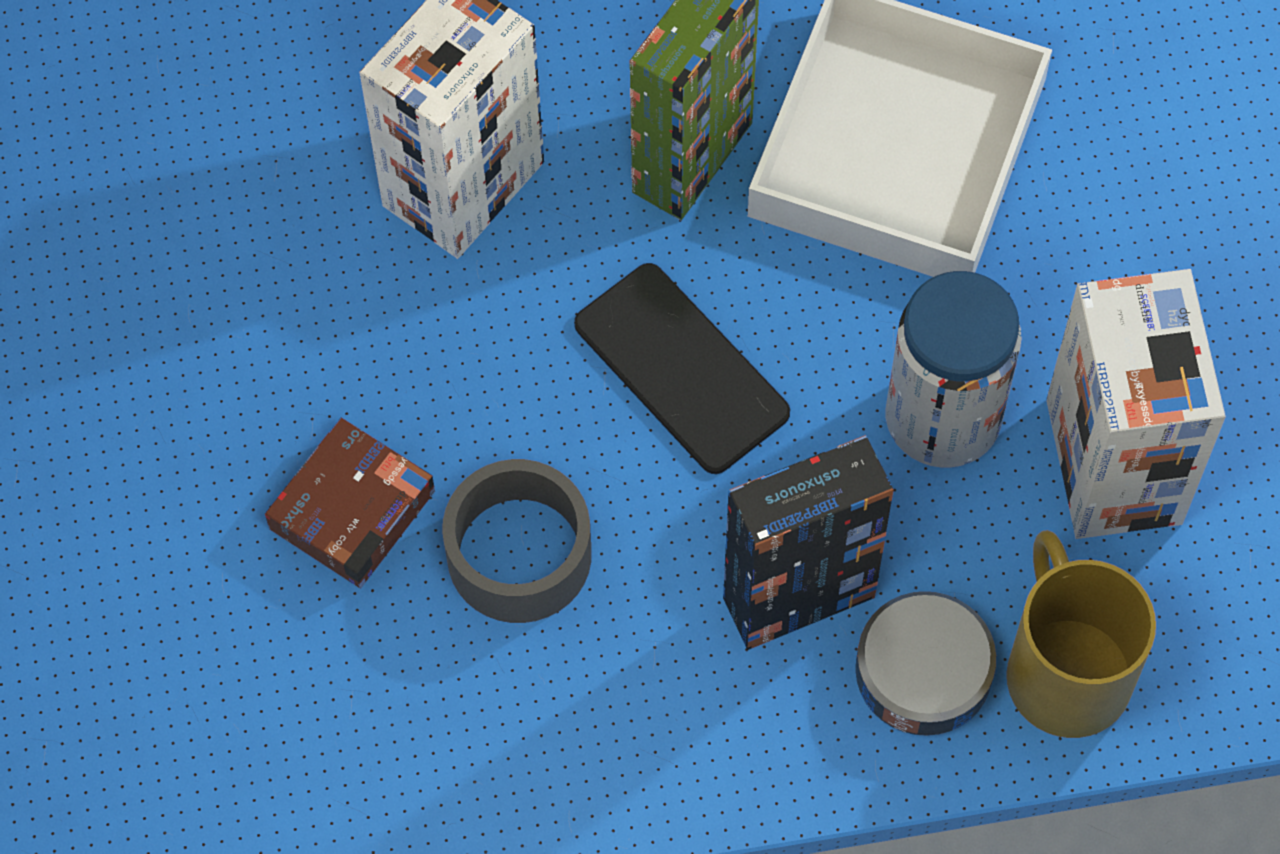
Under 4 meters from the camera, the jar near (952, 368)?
yes

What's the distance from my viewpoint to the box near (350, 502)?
~2.01 meters

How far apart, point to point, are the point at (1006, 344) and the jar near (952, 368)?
~0.04 meters

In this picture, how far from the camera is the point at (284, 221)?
~2.12 meters

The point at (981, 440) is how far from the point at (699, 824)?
~0.30 meters

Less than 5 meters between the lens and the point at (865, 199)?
yes

